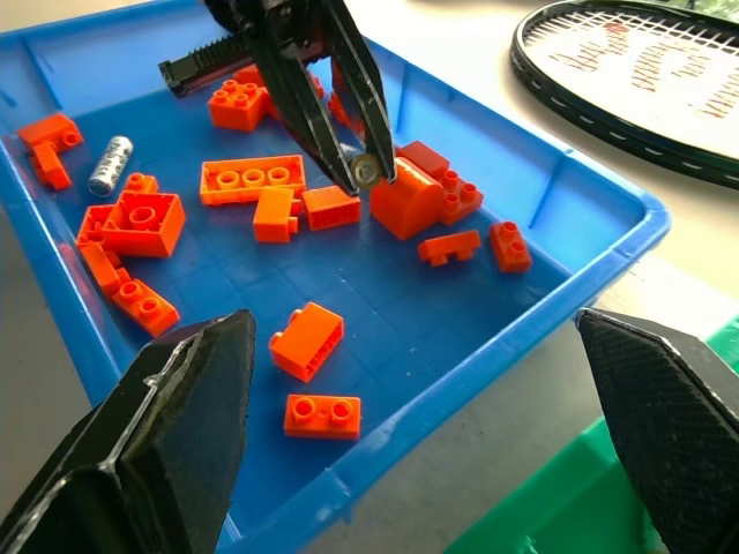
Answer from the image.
The distance between the lens and pixel (x=380, y=470) is 0.13 m.
The distance between the lens and pixel (x=114, y=155) is 0.28 m.
The distance between the lens and pixel (x=553, y=65) is 0.39 m.
